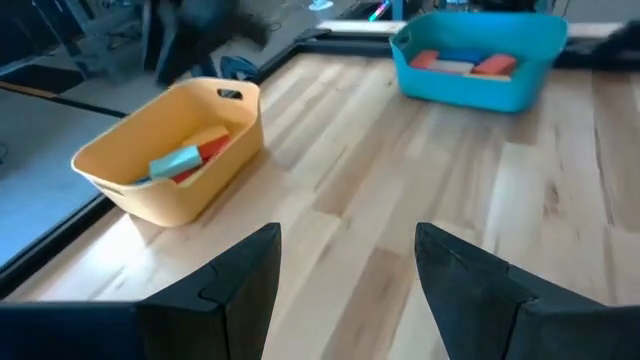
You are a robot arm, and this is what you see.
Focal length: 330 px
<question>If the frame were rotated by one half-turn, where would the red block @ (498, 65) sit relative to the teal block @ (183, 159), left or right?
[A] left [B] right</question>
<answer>A</answer>
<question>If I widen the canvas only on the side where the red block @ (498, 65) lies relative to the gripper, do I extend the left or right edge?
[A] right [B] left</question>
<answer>A</answer>
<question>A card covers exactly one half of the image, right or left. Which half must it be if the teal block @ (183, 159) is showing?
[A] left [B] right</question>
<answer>B</answer>
